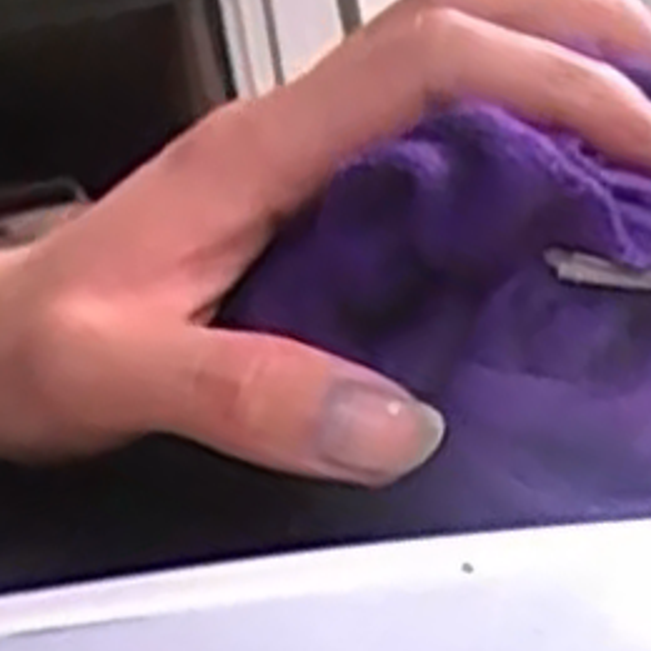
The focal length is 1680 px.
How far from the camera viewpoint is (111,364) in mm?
291

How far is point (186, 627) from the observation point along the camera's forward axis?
0.914ft

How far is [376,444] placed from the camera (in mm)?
290

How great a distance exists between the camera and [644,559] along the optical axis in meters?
0.268

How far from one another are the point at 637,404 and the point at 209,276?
8.4 cm

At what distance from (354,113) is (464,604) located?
0.092m

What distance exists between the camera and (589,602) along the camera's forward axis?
26.6 cm

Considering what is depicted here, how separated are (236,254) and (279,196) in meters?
0.014

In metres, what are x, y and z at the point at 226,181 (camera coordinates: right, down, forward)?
(-0.018, -0.027, 0.314)

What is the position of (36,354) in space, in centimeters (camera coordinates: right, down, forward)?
(-5.1, 0.5, 30.0)

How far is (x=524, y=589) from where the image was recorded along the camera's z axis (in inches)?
10.57

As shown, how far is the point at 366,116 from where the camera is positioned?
0.307 m

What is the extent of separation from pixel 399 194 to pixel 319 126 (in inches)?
1.14

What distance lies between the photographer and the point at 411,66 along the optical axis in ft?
0.996

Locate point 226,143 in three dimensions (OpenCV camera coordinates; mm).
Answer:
(-18, -34, 313)

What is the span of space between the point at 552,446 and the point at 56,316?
0.092 meters

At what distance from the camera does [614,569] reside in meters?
0.268

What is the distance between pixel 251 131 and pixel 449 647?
0.337ft
